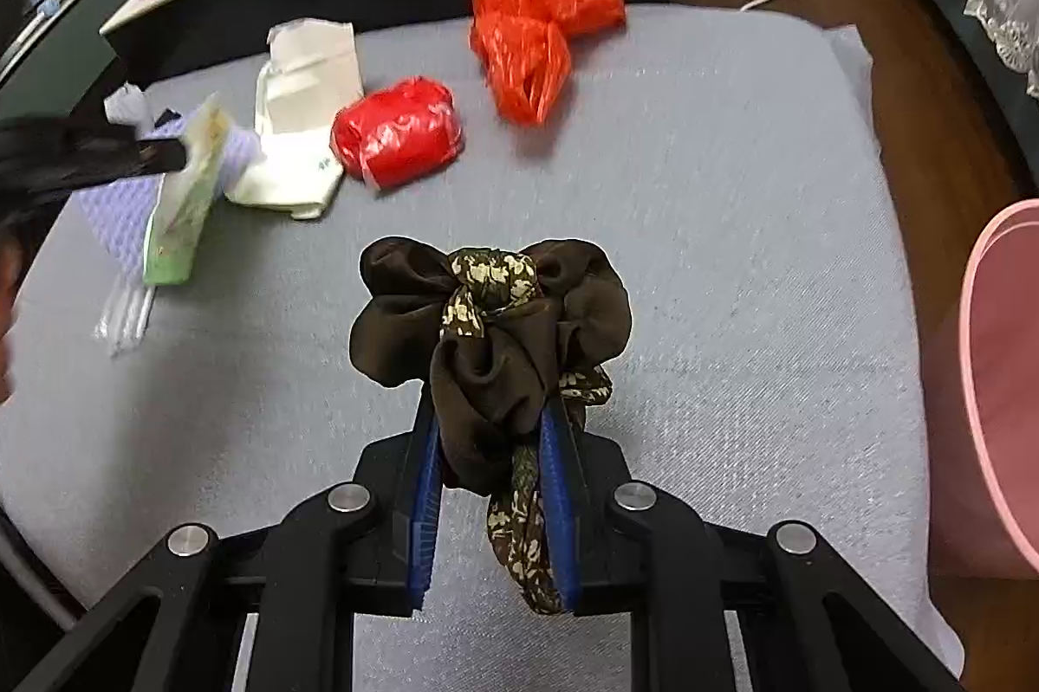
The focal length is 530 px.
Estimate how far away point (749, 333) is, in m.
0.199
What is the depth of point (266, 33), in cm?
41.9
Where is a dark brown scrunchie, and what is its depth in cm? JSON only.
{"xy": [499, 328], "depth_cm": 11.0}
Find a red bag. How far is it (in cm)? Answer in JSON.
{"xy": [399, 132], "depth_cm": 28.3}
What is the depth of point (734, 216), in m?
0.229
